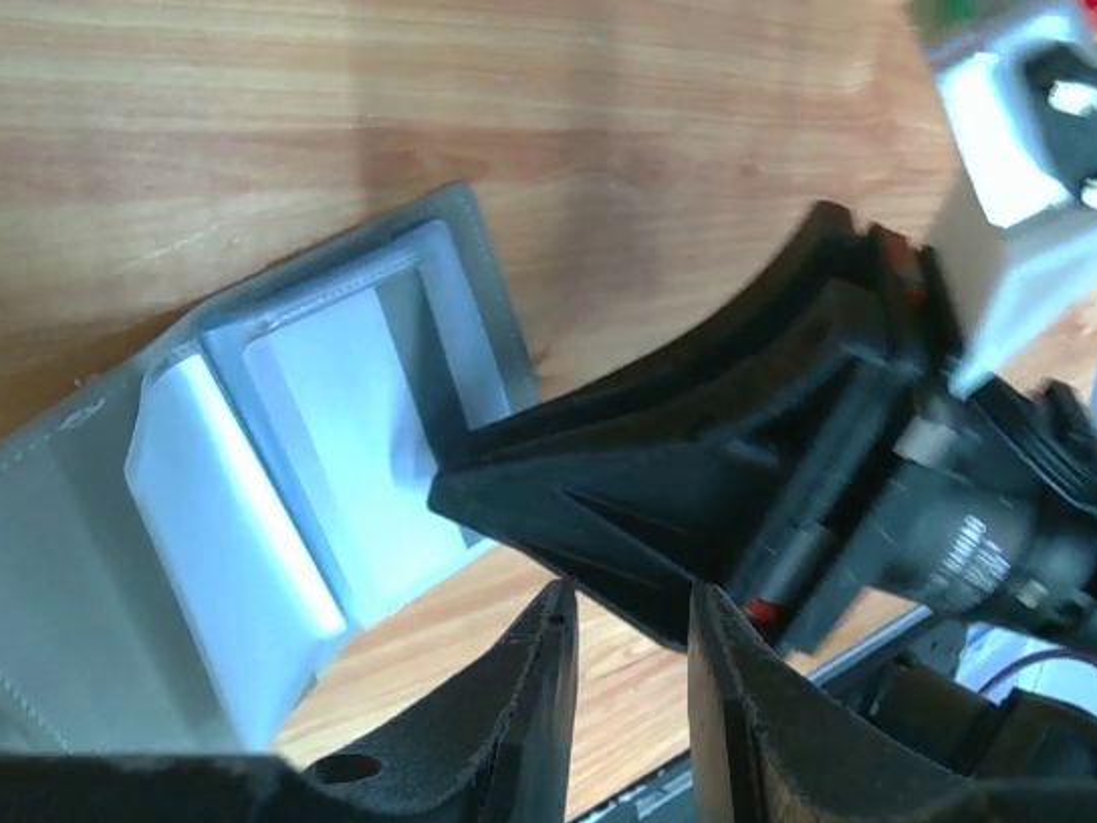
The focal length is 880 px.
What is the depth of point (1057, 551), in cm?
19.9
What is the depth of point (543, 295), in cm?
26.5
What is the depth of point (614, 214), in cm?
27.3
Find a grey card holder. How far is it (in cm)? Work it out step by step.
Position in the image: (150, 563)
Opposite edges: (137, 354), (339, 648)
Size in pixels = √((339 − 137)² + (648 − 354)²) = 357 px
Real size ≈ 9.3 cm
Distance = focal length × real size ÷ size in pixels = 880 × 9.3 ÷ 357 = 22.9 cm
